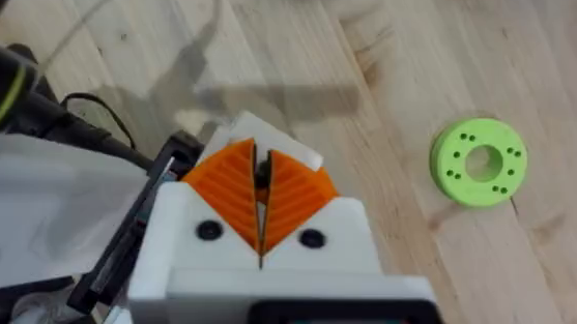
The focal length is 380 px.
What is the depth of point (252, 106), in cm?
38.2
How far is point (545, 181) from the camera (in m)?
0.39
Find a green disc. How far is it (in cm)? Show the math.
Pixel: (486, 187)
Opposite edges: (430, 162), (526, 162)
Span in pixels = 526 − 430 = 96 px
True span ≈ 9.1 cm
Distance from the camera = focal length × true span / span in pixels = 380 × 9.1 / 96 = 36.0 cm
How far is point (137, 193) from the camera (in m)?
0.18
